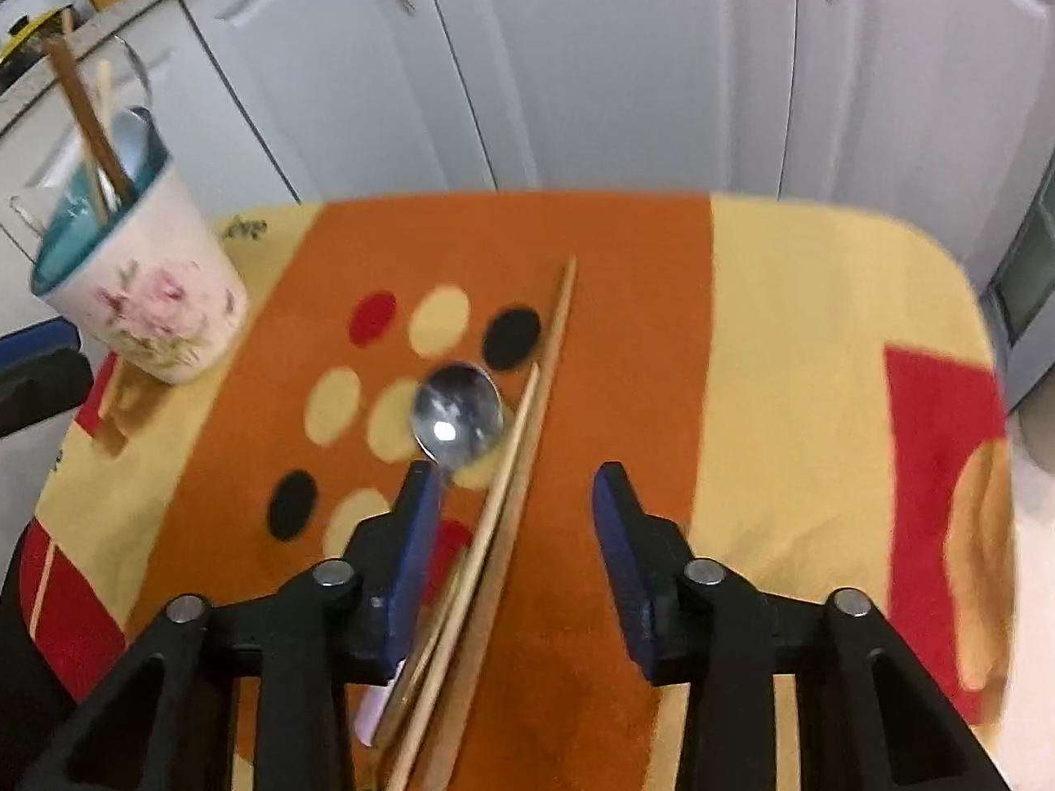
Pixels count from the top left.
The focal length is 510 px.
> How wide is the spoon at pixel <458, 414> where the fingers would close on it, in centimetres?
Looks like 3.9 cm.
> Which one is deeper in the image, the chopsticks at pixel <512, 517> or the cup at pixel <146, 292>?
Looks like the cup.
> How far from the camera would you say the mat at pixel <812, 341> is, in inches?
It's 7.6 in away.
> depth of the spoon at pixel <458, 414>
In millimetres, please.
195 mm or so.
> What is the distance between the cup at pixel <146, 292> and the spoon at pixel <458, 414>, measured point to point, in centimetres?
Roughly 18.3 cm in a straight line.
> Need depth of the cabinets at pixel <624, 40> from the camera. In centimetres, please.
Looks like 51.5 cm.
